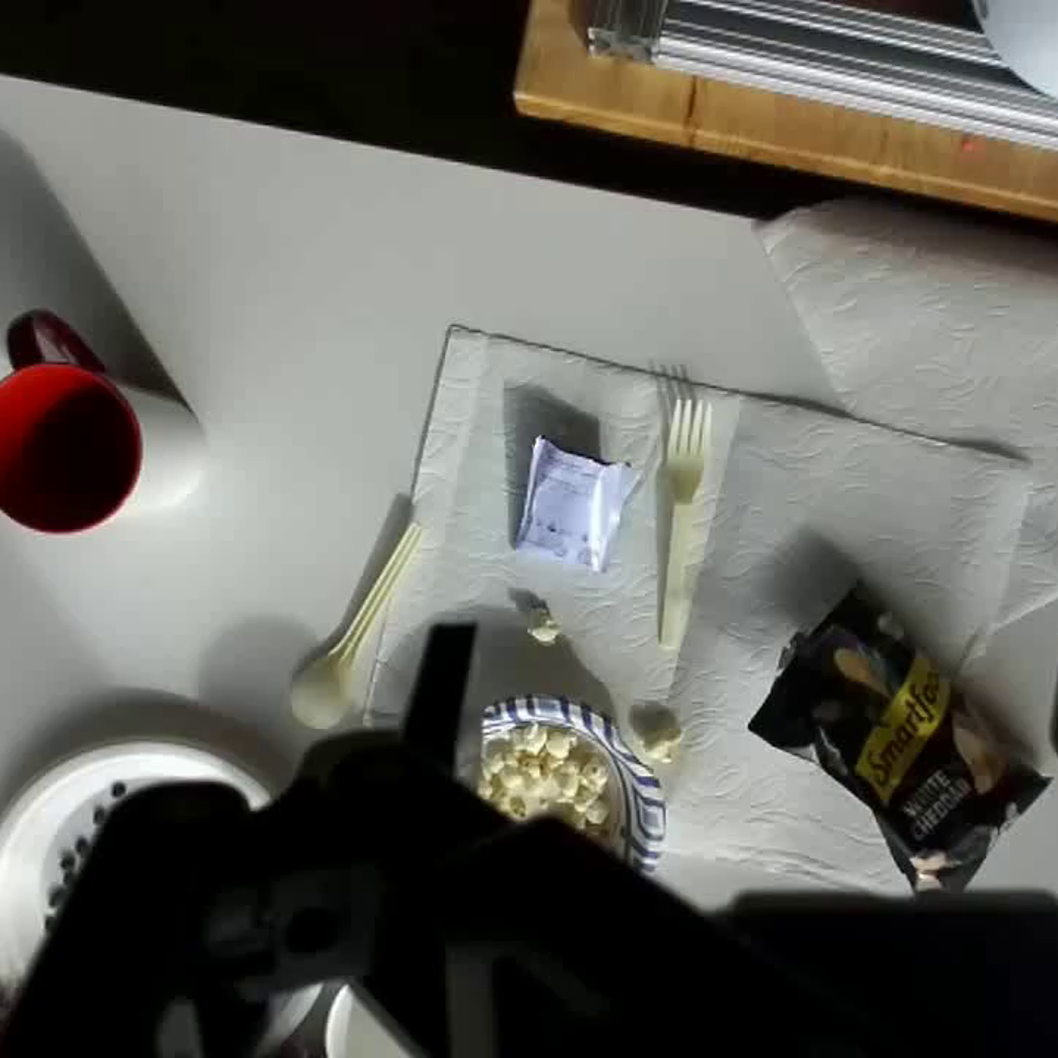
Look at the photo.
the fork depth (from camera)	0.653 m
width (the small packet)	0.058 m
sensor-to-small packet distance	0.645 m
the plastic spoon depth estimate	0.669 m
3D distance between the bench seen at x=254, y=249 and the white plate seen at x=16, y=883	0.420 m
